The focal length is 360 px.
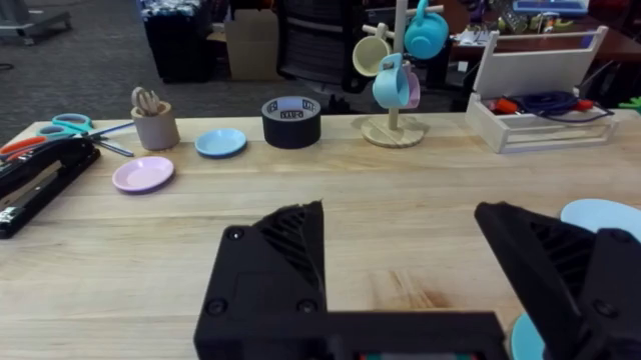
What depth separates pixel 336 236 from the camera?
0.42 meters

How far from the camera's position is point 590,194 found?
46.8 centimetres

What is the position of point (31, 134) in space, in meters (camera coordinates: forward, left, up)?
(0.621, 0.487, 0.084)

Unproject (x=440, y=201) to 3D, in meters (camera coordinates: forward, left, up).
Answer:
(0.462, -0.155, -0.023)

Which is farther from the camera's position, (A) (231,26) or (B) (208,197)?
(A) (231,26)

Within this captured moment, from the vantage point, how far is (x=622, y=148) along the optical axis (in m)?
0.56

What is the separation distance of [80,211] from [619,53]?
1620mm

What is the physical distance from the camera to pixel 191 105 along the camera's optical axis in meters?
2.74

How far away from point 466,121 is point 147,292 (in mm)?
551

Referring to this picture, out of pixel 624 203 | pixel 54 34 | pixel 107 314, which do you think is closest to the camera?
pixel 107 314

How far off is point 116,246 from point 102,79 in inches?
136.02

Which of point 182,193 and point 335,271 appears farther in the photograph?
point 182,193

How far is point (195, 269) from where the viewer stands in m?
0.38

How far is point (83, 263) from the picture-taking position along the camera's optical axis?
1.274 ft

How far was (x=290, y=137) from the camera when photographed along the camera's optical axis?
0.56 meters

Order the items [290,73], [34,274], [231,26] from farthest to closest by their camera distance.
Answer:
1. [231,26]
2. [290,73]
3. [34,274]

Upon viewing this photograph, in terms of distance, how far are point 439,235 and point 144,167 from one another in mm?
411

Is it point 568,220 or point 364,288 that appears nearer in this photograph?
point 364,288

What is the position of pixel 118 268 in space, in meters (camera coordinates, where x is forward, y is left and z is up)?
(0.382, 0.209, -0.089)

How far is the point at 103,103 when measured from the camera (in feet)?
9.33

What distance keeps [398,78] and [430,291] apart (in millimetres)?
295

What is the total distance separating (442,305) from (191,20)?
2.90 metres

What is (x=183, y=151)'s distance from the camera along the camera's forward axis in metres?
0.57
